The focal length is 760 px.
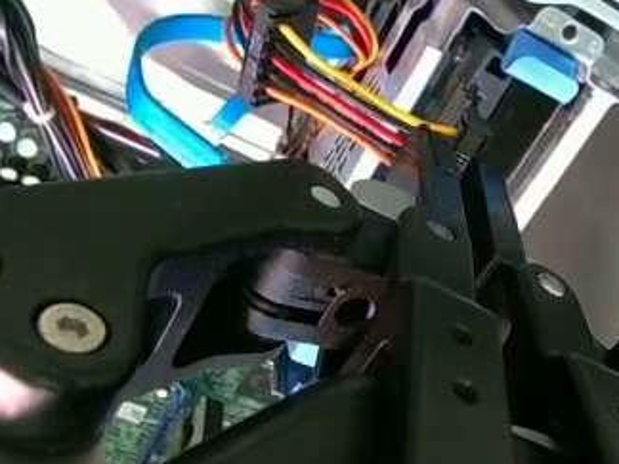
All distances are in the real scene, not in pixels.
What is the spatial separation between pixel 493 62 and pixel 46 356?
12.5 cm

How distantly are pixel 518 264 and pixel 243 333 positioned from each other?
0.174ft

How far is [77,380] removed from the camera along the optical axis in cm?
7.1

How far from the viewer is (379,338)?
10.2 cm

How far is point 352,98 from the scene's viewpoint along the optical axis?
16.6 cm

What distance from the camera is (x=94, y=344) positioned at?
74mm

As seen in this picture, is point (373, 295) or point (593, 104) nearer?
point (373, 295)

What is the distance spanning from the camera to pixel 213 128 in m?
0.269

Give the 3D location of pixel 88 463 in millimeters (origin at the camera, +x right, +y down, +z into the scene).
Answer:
(-21, 23, 76)

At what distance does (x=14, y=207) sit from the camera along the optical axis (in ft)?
0.281

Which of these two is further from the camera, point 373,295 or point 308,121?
point 308,121

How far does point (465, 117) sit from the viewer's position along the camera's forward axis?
0.558 ft

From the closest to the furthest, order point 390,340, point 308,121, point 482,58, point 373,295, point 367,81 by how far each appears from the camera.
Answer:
point 390,340 → point 373,295 → point 482,58 → point 367,81 → point 308,121

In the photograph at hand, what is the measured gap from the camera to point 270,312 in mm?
117

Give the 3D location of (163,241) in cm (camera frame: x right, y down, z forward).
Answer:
(-1.7, 0.1, 9.1)

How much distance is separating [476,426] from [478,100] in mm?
105

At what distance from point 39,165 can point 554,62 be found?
0.228m

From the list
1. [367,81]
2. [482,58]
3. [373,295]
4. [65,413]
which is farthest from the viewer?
[367,81]

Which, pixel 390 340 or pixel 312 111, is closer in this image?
pixel 390 340

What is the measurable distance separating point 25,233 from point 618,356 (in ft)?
0.291

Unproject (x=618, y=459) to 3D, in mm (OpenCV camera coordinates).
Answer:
(36, 26, 84)

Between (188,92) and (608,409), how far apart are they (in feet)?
0.847

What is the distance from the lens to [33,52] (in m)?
0.245
